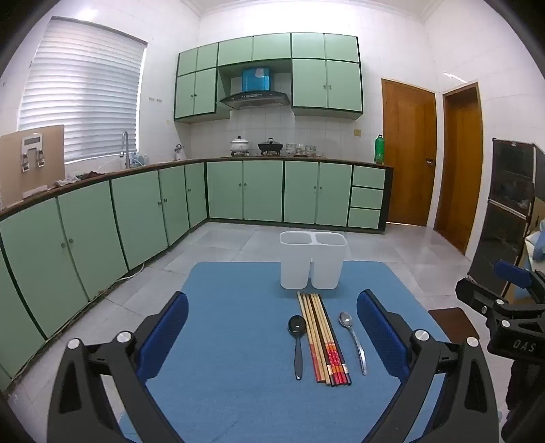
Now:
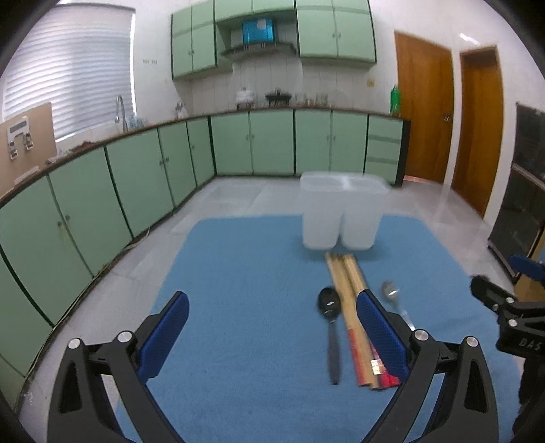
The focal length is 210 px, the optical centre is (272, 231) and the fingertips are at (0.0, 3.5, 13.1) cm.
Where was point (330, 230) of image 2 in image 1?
[301, 275]
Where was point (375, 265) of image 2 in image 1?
[335, 301]
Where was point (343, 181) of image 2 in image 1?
[312, 236]
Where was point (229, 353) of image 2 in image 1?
[219, 358]
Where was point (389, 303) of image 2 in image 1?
[343, 327]
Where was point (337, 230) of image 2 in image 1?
[307, 275]
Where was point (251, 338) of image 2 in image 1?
[237, 348]
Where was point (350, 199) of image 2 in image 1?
[317, 251]
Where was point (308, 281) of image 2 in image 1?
[282, 311]
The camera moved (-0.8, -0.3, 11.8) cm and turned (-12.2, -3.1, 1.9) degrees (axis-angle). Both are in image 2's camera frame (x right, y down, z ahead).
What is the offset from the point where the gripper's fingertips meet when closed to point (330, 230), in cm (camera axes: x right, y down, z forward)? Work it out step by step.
Match in image 1: (301, 275)
Lens distortion: too large to triangulate
Depth: about 35.6 cm
Right of the camera: about 10.1 cm
Down from the camera: about -0.3 cm
Offset = (right, down, depth) - fingertips = (10.1, -0.3, 35.6) - (0.0, 3.5, 13.1) = (10.1, -3.8, 22.5) cm
Between the fingers? no
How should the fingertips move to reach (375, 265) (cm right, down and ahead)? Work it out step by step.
Match in image 1: (335, 301)
Lens distortion: too large to triangulate
Depth: about 33.0 cm
Right of the camera: about 17.9 cm
Down from the camera: about 5.8 cm
Offset = (right, down, depth) - fingertips = (17.9, 5.8, 33.0) - (0.0, 3.5, 13.1) = (17.9, 2.3, 19.9) cm
Between the fingers? no
